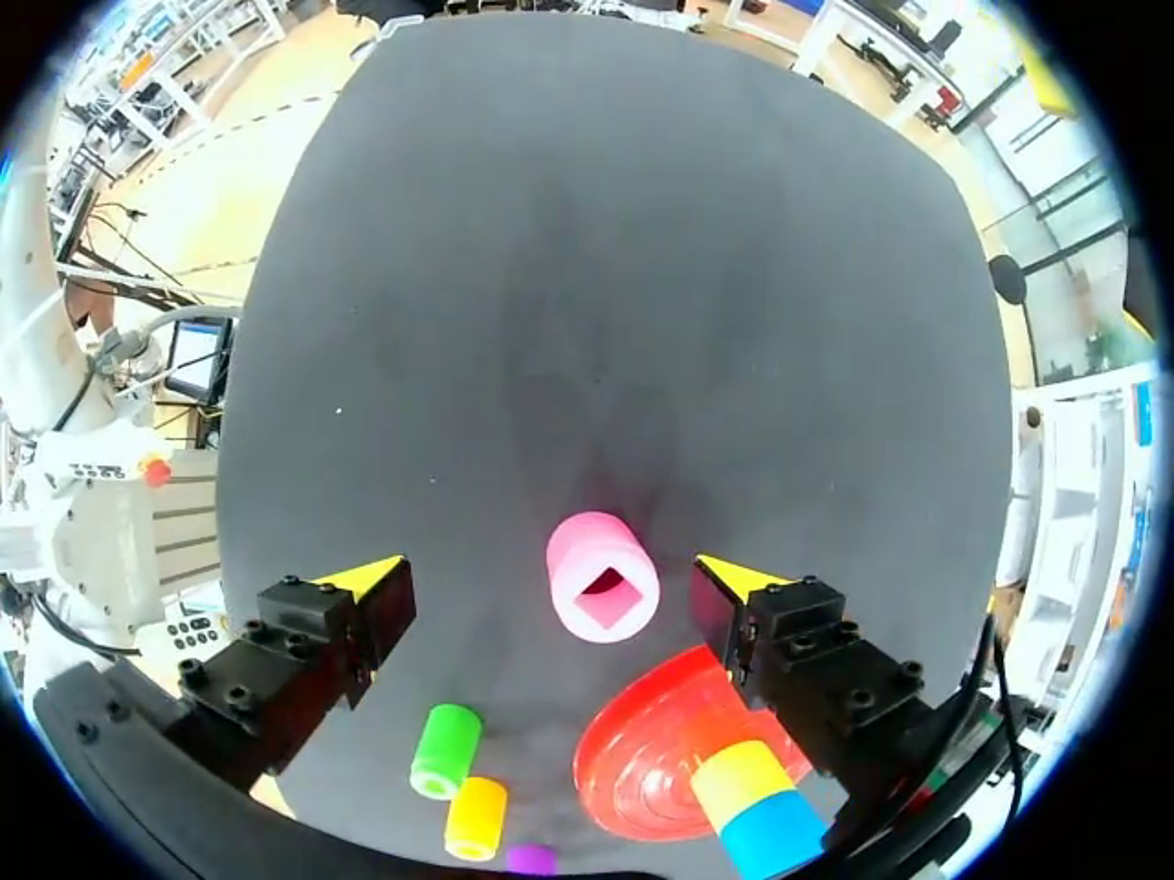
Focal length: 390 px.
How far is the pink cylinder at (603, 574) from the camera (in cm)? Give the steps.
Physical size ≈ 3.2 cm
Edges: (553, 592), (651, 559)
Size in pixels = √((651 − 553)² + (592 − 559)²) = 103 px
Depth = focal length × physical size / size in pixels = 390 × 3.2 / 103 = 12.1 cm
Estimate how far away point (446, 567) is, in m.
0.162
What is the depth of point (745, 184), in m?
0.181
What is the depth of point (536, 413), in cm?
16.8
